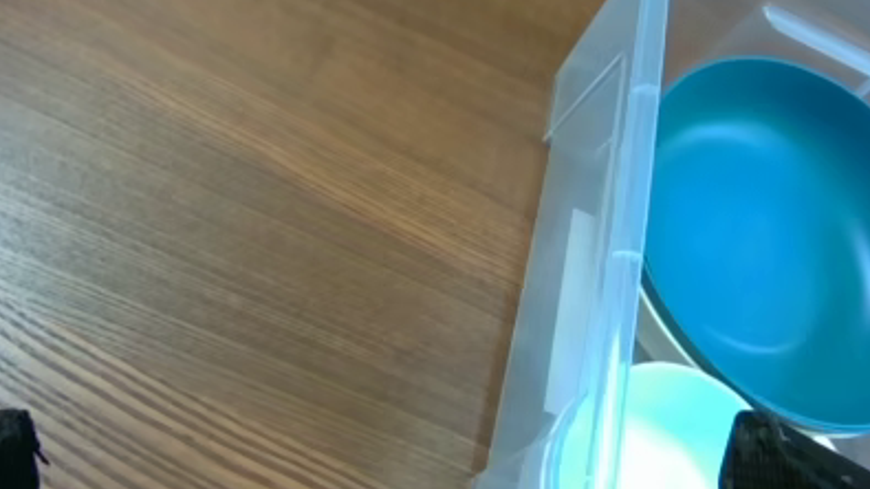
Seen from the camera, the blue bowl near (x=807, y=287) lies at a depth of 16.4 in.
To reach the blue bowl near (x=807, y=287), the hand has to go right.
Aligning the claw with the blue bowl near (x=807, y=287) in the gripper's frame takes 9.8 in to the right and 6.3 in down.
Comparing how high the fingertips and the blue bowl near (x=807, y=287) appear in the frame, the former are lower.
